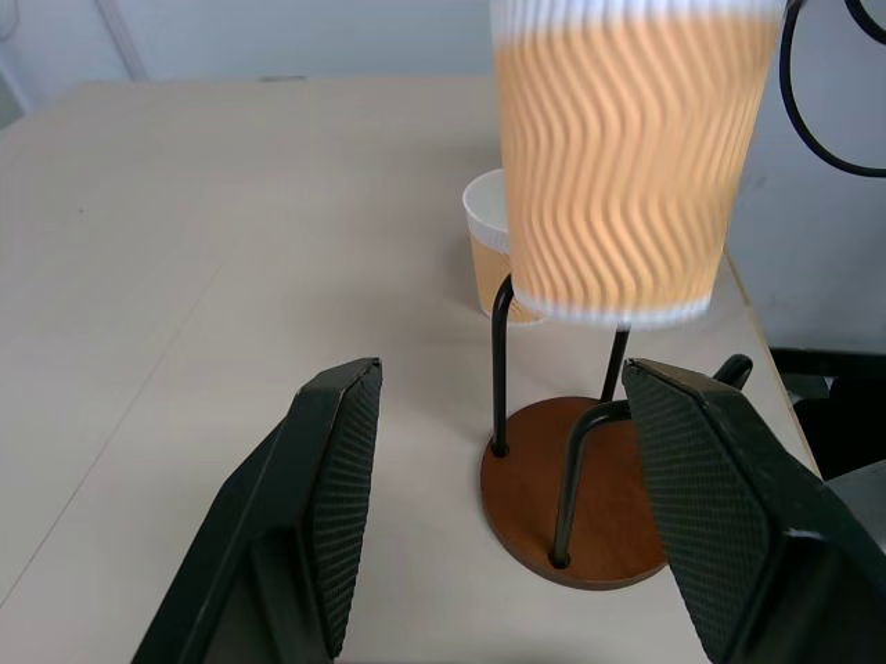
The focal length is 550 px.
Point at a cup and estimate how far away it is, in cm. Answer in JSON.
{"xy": [629, 97], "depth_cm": 12.9}
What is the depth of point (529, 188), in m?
0.157
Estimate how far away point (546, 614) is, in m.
0.244
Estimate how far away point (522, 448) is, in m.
0.295
